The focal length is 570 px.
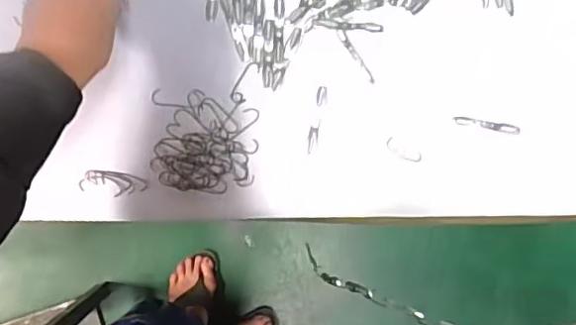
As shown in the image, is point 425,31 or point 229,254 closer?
point 425,31

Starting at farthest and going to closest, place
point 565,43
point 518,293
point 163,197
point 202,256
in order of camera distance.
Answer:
1. point 518,293
2. point 202,256
3. point 565,43
4. point 163,197

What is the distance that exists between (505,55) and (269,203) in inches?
10.90

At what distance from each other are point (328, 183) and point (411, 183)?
0.268ft

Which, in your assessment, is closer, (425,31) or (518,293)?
(425,31)

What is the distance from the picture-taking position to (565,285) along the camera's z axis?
138.6 centimetres

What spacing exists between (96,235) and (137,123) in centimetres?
81.6

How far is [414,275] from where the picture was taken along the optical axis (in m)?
1.233

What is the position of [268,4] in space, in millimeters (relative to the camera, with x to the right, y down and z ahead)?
(-18, -151, 540)

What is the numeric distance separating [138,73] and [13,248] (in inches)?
34.46

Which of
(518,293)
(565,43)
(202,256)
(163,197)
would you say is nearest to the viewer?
(163,197)

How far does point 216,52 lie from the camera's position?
0.530m

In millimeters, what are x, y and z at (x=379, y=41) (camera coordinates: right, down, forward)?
(89, -118, 549)

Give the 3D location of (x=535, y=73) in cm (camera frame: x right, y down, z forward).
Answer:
(24.8, -8.9, 56.6)

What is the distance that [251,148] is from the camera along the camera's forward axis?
0.527m

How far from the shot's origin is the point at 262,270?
1.300m

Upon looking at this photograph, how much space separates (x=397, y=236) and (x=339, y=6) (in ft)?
2.493

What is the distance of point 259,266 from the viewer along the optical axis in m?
1.298

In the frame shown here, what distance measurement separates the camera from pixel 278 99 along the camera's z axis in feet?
1.752

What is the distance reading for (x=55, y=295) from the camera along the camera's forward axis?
1235mm

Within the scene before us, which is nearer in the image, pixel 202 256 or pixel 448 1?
pixel 448 1

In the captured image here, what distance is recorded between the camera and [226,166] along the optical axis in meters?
0.521
